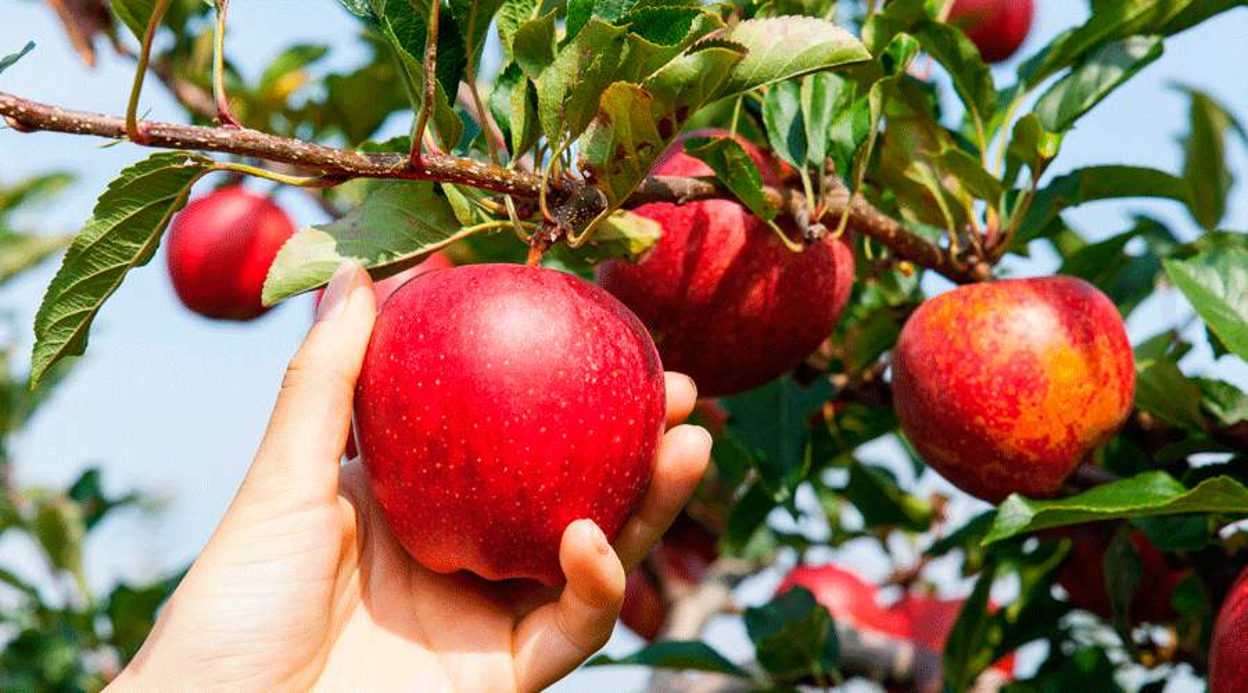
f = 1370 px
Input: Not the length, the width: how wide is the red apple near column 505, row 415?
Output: Roughly 8.1 centimetres.
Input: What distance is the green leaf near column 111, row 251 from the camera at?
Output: I'd say 36.3 centimetres.
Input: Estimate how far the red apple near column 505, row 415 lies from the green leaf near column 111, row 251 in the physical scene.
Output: approx 11.4 centimetres
